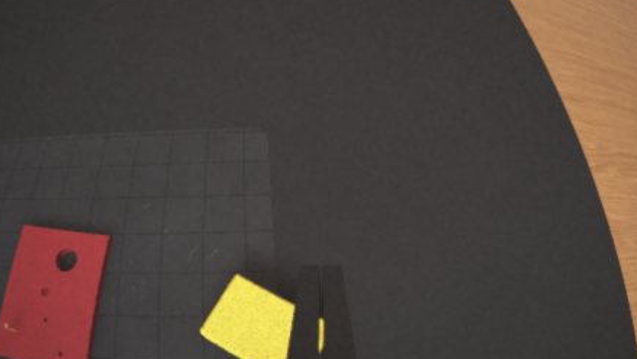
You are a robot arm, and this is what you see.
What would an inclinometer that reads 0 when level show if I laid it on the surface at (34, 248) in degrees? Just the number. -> 0
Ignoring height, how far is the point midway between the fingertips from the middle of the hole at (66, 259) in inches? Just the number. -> 9
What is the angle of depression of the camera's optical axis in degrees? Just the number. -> 57
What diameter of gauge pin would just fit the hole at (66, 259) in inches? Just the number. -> 1
